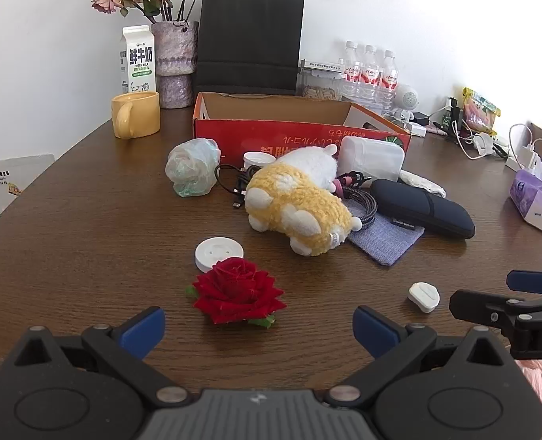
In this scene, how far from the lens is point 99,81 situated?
72.9 centimetres

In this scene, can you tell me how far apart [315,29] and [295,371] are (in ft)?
2.813

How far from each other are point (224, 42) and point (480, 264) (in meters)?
0.707

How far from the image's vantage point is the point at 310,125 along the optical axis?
1.256 ft

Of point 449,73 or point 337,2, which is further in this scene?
point 449,73

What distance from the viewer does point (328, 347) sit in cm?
18.5

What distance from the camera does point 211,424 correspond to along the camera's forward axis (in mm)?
47

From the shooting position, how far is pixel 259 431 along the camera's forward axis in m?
0.046

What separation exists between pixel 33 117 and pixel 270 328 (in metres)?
1.091

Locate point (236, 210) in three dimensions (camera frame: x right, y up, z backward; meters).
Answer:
(-0.037, 0.011, -0.317)

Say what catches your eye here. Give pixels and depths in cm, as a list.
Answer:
- box (301, 130): 38.5 cm
- worktop (82, 228): 26.4 cm
- yellow-and-white plush toy (296, 201): 24.5 cm
- red rose (239, 292): 18.1 cm

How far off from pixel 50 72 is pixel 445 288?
1128mm

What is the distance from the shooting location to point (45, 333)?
2.78 inches

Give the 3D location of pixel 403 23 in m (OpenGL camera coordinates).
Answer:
(0.417, 0.618, -0.703)

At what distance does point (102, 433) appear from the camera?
0.127ft

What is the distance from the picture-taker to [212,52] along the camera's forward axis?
0.649 metres

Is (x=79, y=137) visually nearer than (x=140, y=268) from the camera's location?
No

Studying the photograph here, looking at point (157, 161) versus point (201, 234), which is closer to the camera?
point (201, 234)
